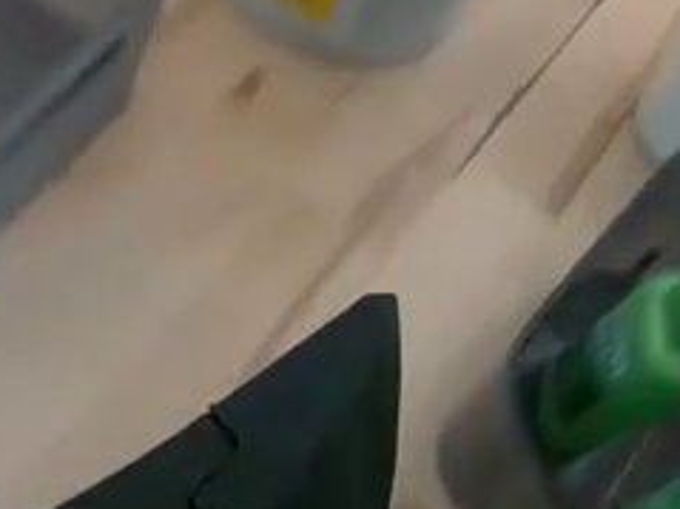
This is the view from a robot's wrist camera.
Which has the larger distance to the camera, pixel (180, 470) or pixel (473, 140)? pixel (473, 140)
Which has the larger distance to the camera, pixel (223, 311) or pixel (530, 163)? pixel (530, 163)
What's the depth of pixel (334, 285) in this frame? 33.5 cm
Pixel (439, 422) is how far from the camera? 32.3 cm
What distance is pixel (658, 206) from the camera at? 32.5 cm
